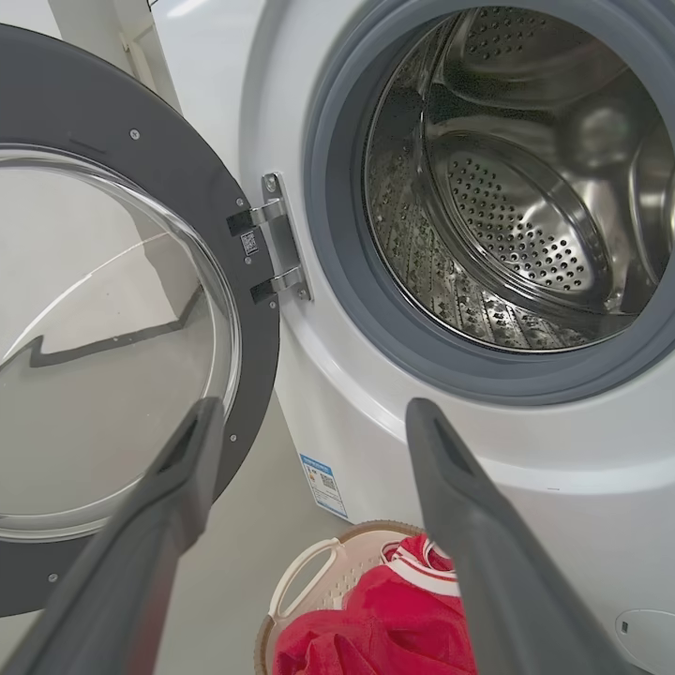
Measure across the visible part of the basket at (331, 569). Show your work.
True span: about 18.2 cm
Edge pixels: (255, 642), (385, 520)
Apparent span = sqrt((385 - 255)^2 + (642 - 520)^2) = 178 px
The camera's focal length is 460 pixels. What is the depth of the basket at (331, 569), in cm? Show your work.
Depth = focal length * true span / apparent span = 460 * 18.2 / 178 = 47.0 cm
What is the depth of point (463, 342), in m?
0.471
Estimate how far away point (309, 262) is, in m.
0.489
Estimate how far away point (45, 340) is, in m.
0.369
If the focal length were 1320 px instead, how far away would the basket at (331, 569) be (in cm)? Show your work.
Depth = focal length * true span / apparent span = 1320 * 18.2 / 178 = 135.0 cm
